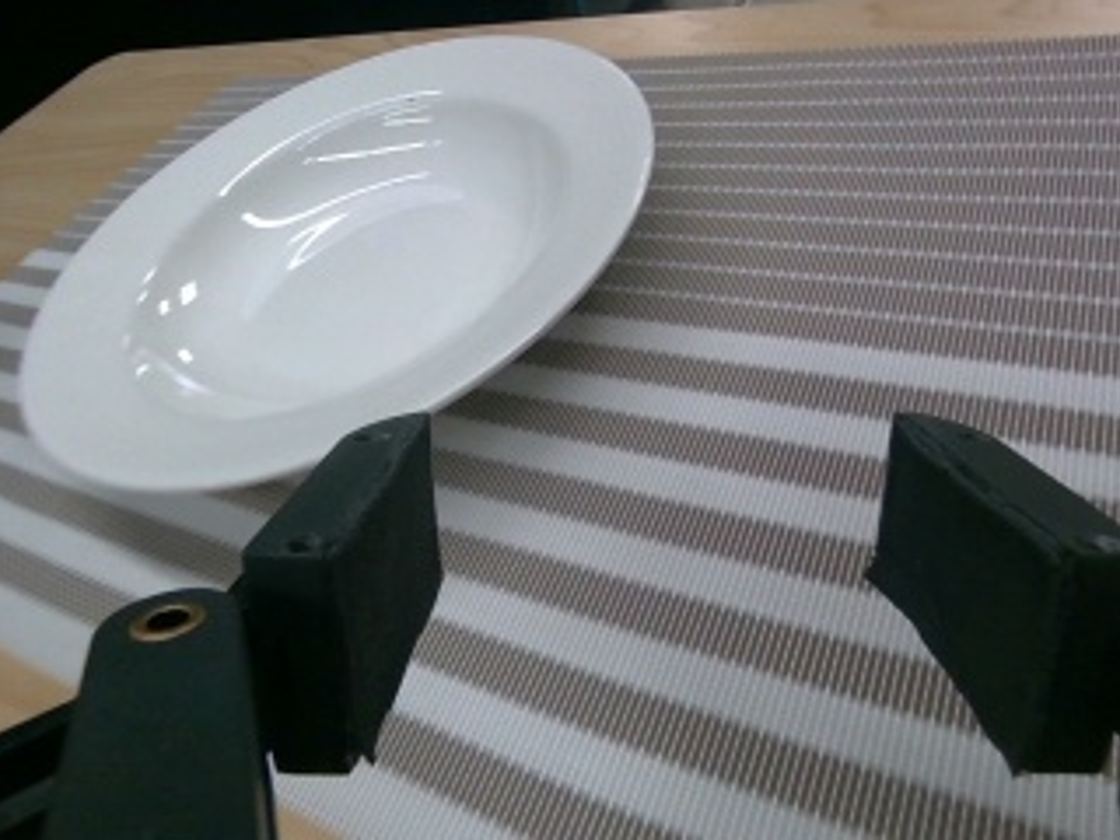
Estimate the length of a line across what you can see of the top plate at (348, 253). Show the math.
Real size: about 20.2 cm
Opposite edges: (24, 418), (644, 109)
Apparent size = sqrt((644 - 24)^2 + (418 - 109)^2) = 693 px
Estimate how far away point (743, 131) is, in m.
0.274
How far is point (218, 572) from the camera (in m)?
0.210
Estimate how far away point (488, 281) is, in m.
0.250
